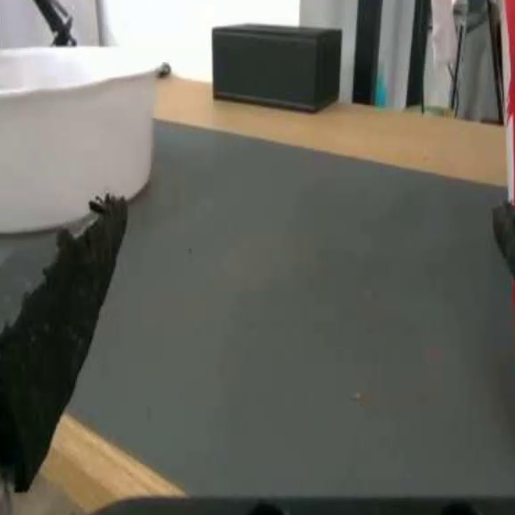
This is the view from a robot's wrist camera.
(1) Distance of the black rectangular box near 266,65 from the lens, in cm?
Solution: 74.4
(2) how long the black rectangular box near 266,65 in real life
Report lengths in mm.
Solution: 226
